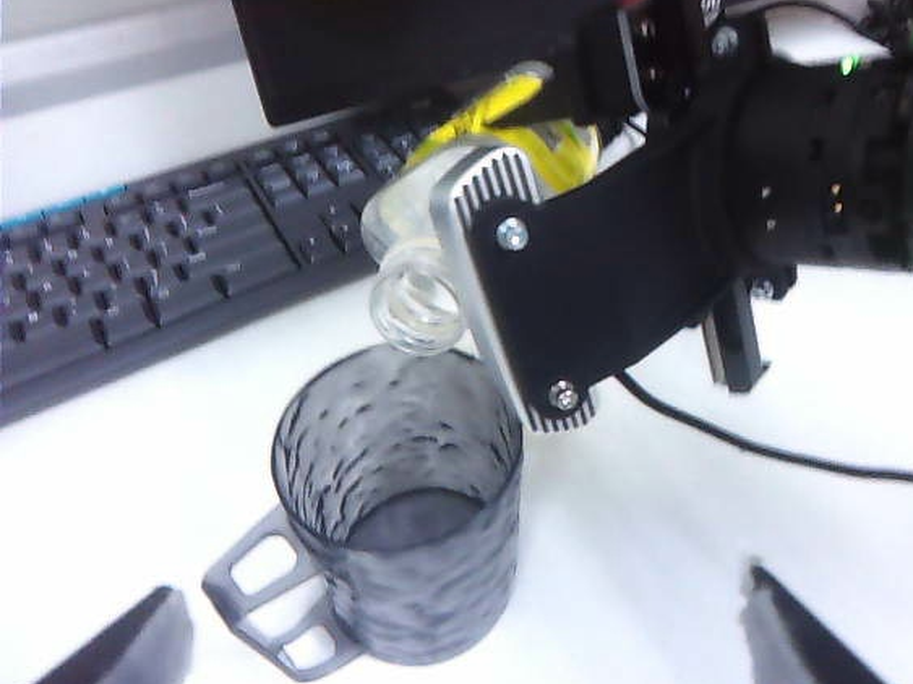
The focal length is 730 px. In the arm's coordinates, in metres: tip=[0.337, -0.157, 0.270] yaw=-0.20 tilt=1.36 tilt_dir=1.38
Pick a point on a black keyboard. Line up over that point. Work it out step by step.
Black keyboard: pixel (127, 274)
Where the gripper would land: below the picture
Error right in the picture: about -0.205 m
Error up in the picture: about 0.248 m
Picture right, in the arm's axes = (cos(yaw), sin(yaw)) = (cos(-0.20), sin(-0.20)) = (0.980, -0.199)
Picture up, in the arm's axes = (-sin(yaw), cos(yaw)) = (0.199, 0.980)
Move = error right * picture right + error up * picture up = -0.205 * (0.980, -0.199) + 0.248 * (0.199, 0.980) = (-0.152, 0.284) m
New position = tip + move = (0.337, -0.157) + (-0.152, 0.284) = (0.185, 0.127) m
Length of the move = sqrt((-0.152)^2 + 0.284^2) = 0.322 m
Lined up before moving (within 0.02 m)? 0.322 >= 0.02, so no
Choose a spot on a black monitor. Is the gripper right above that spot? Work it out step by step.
Black monitor: pixel (362, 7)
Where the gripper would land: below the picture
Error right in the picture: about -0.079 m
Error up in the picture: about 0.318 m
Picture right, in the arm's axes = (cos(yaw), sin(yaw)) = (cos(-0.20), sin(-0.20)) = (0.980, -0.199)
Picture up, in the arm's axes = (-sin(yaw), cos(yaw)) = (0.199, 0.980)
Move = error right * picture right + error up * picture up = -0.079 * (0.980, -0.199) + 0.318 * (0.199, 0.980) = (-0.014, 0.327) m
New position = tip + move = (0.337, -0.157) + (-0.014, 0.327) = (0.323, 0.170) m
Length of the move = sqrt((-0.014)^2 + 0.327^2) = 0.327 m
Lined up (within 0.02 m)? 0.327 >= 0.02, so no
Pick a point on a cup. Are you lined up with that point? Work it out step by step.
Cup: pixel (398, 457)
Where the gripper would land: below the picture
Error right in the picture: about -0.050 m
Error up in the picture: about 0.139 m
Picture right, in the arm's axes = (cos(yaw), sin(yaw)) = (cos(-0.20), sin(-0.20)) = (0.980, -0.199)
Picture up, in the arm's axes = (-sin(yaw), cos(yaw)) = (0.199, 0.980)
Move = error right * picture right + error up * picture up = -0.050 * (0.980, -0.199) + 0.139 * (0.199, 0.980) = (-0.021, 0.146) m
New position = tip + move = (0.337, -0.157) + (-0.021, 0.146) = (0.316, -0.011) m
Length of the move = sqrt((-0.021)^2 + 0.146^2) = 0.148 m
Lined up (within 0.02 m)? 0.148 >= 0.02, so no
